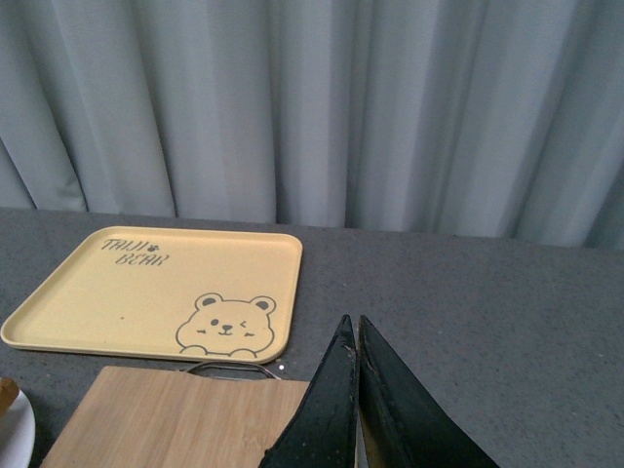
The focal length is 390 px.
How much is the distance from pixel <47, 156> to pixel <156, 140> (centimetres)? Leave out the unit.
17.6

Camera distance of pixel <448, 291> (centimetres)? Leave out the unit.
49.3

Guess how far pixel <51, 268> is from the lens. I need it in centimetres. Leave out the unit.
52.3

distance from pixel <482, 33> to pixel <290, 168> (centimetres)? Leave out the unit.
31.3

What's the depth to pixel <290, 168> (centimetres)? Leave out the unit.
59.5

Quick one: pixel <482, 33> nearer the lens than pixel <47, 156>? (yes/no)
Yes

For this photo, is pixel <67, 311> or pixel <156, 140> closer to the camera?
pixel <67, 311>

